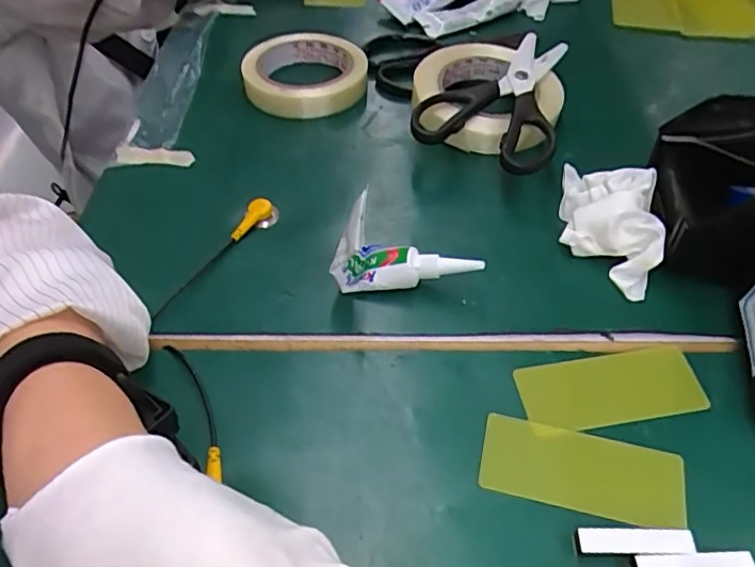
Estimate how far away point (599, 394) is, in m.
0.332
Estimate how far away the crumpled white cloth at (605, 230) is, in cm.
39.6
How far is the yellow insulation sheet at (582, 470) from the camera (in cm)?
30.5
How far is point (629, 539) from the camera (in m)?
0.272
